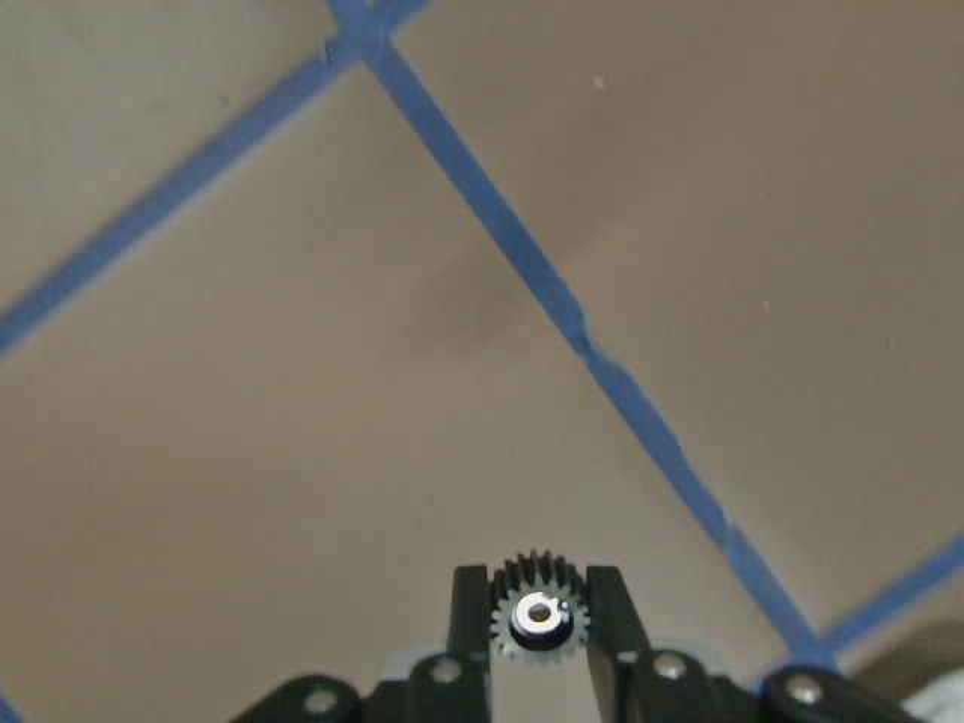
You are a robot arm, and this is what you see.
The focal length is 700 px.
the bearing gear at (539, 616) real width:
1.9 centimeters.
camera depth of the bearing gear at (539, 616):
14.3 centimeters.
